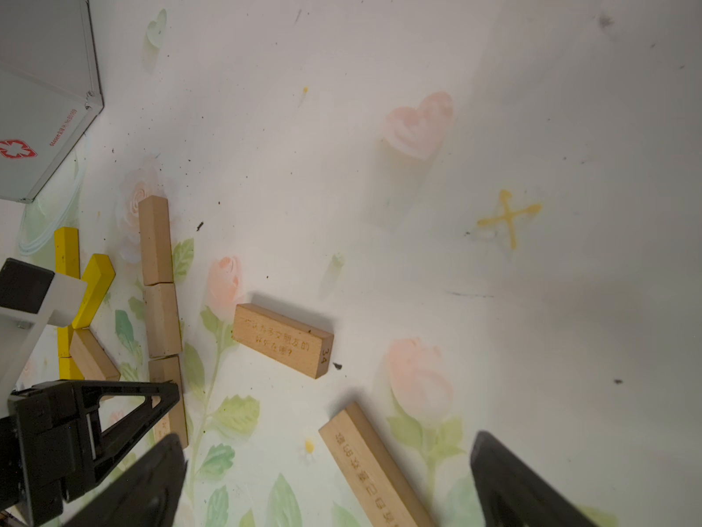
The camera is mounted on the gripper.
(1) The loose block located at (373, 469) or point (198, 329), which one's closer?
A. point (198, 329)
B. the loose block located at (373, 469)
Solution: B
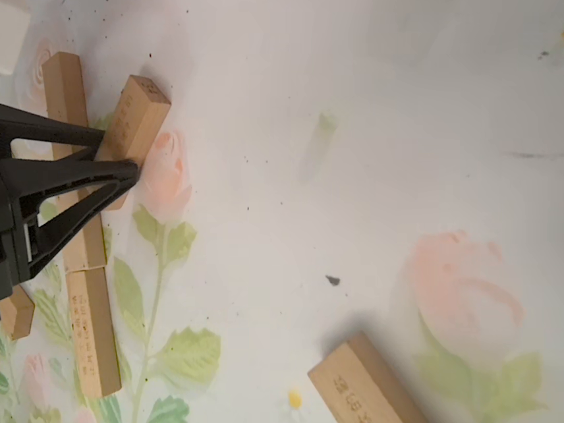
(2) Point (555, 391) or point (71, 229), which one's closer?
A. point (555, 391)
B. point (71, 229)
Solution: A
